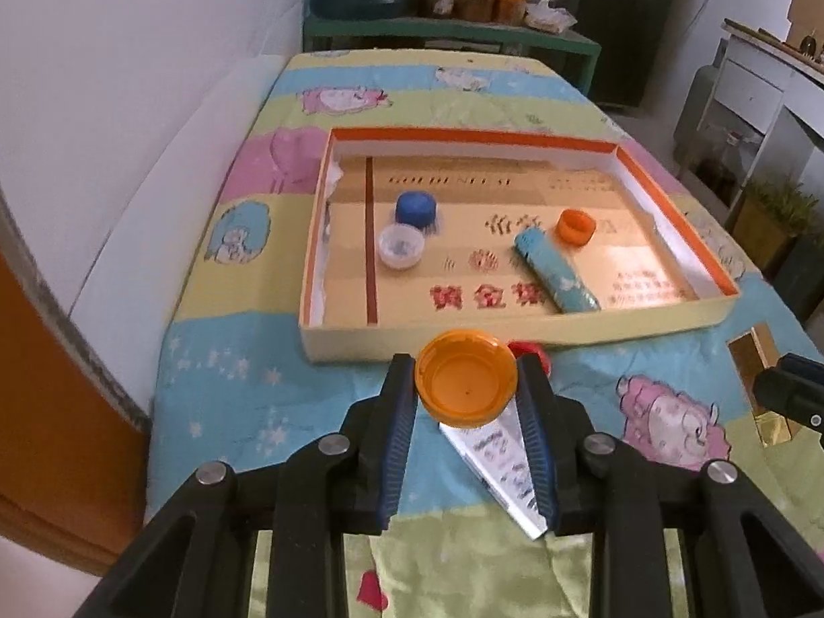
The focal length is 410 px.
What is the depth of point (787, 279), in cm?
106.5
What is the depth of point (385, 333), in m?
0.201
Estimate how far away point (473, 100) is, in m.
0.531
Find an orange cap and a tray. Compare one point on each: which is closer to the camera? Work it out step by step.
Orange cap: at (465, 379), depth ≈ 12.1 cm
Tray: at (383, 343), depth ≈ 20.6 cm
Depths: 12.1 < 20.6
Closer: orange cap
